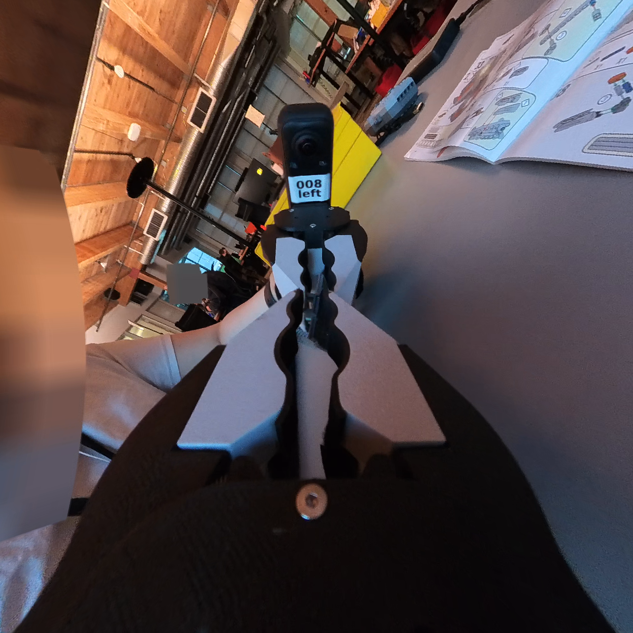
Between the spot at pixel (628,262) and the spot at pixel (195,57), which is at greater depth?
[1] the spot at pixel (628,262) [2] the spot at pixel (195,57)
Answer: 2
Between the spot at pixel (449,103) and the spot at pixel (566,69), which is at greater depth?
[1] the spot at pixel (449,103) [2] the spot at pixel (566,69)
Answer: 1
Between the spot at pixel (401,139) and the spot at pixel (54,4), which is at greater depth?
[1] the spot at pixel (401,139) [2] the spot at pixel (54,4)
Answer: 2
distance from camera to the spot at pixel (427,455)?
[1] 0.4 inches [2] 2.4 inches [3] 1.3 inches [4] 0.7 inches
Answer: 2
Give an estimate of the distance between the spot at pixel (54,4) and the spot at pixel (401,139).
[1] 142.6 inches [2] 99.1 inches [3] 205.1 inches [4] 68.9 inches
Answer: 1
Using depth, how far is the spot at pixel (566,69) from the spot at pixel (427,455)?
[1] 4.8 inches [2] 10.1 inches [3] 2.3 inches [4] 1.1 inches
Answer: 2
